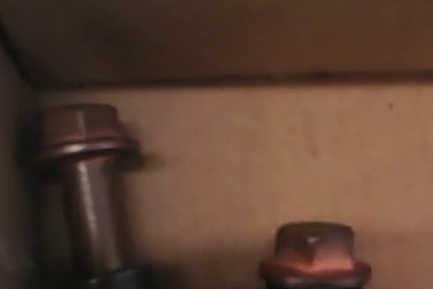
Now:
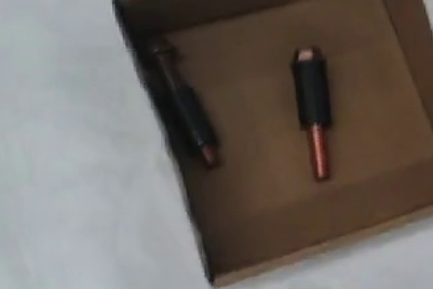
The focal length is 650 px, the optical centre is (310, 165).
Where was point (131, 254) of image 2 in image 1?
out of view
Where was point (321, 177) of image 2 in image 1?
out of view
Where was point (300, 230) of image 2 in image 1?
out of view
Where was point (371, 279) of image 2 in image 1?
out of view
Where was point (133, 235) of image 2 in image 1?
out of view
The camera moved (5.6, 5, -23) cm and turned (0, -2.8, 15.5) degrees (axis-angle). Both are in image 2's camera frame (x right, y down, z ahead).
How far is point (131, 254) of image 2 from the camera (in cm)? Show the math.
Same point in image 1: out of view, so can't triangulate
Depth by eye ≈ 34.2 cm
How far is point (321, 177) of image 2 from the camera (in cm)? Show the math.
Same point in image 1: out of view, so can't triangulate
Depth by eye ≈ 36.2 cm
